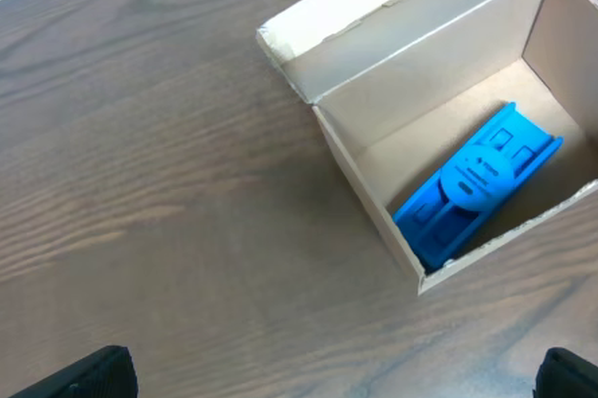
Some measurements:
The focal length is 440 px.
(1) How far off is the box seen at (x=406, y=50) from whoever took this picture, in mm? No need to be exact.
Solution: 303 mm
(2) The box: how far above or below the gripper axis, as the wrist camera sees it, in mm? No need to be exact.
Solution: Up 43 mm
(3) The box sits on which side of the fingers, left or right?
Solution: Right
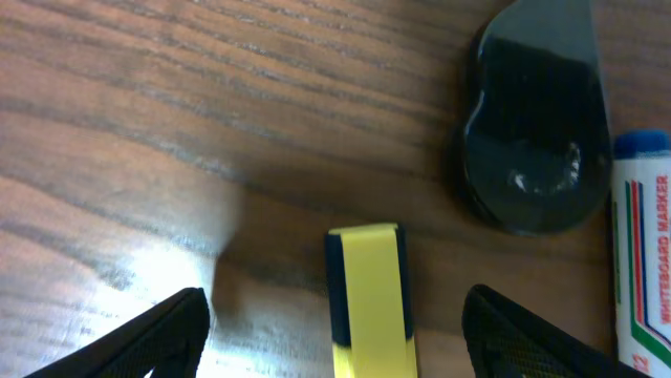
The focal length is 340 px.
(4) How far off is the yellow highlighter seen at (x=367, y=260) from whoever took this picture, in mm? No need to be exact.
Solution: 96 mm
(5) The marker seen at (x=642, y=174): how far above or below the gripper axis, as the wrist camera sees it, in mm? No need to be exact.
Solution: Up 32 mm
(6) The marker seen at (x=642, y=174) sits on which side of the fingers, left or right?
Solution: Right
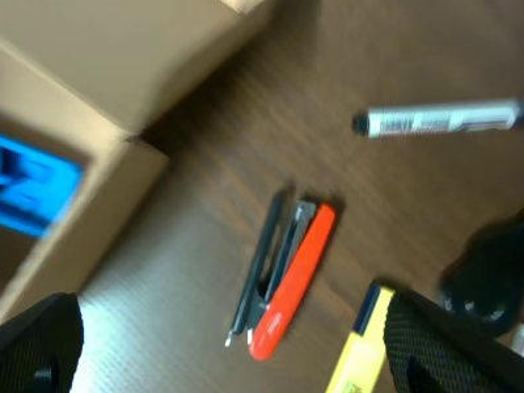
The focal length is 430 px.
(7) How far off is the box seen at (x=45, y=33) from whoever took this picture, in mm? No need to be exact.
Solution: 211 mm
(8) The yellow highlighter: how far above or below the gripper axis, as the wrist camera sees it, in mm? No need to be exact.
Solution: Down 159 mm
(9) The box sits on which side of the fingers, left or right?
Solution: Left
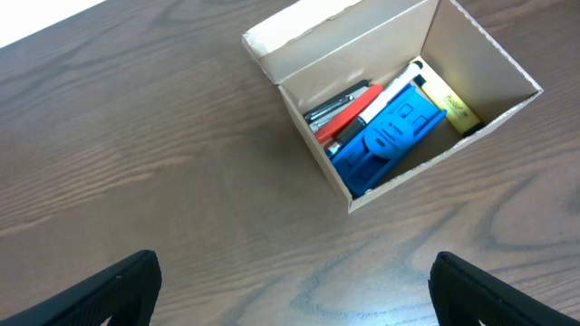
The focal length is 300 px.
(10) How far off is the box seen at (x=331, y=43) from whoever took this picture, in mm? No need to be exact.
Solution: 287 mm
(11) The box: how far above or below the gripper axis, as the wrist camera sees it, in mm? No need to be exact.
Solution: Up 51 mm
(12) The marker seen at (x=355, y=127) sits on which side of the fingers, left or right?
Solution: Right
